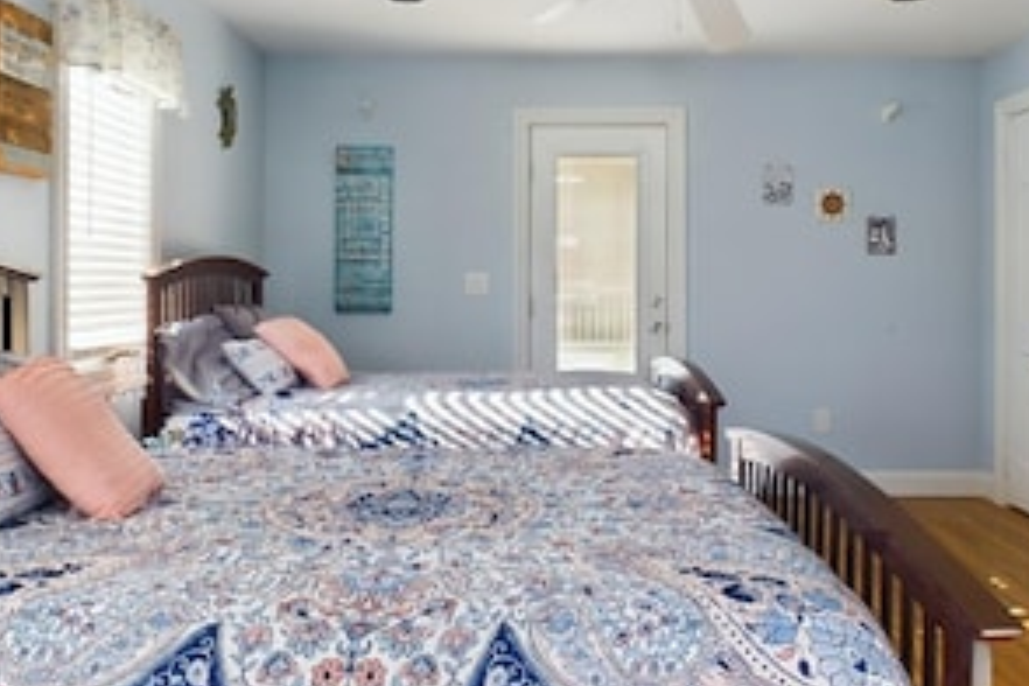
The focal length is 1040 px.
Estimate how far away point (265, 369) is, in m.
3.989
